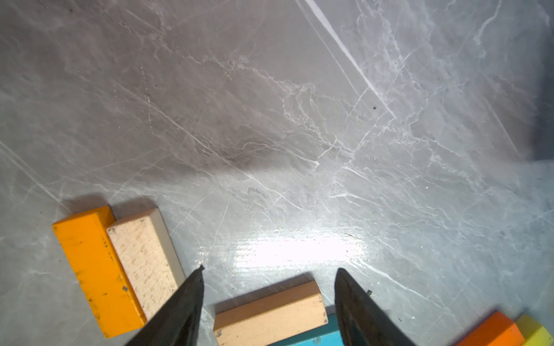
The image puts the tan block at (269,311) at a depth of 15cm.
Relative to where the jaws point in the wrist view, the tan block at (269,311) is 7cm down.
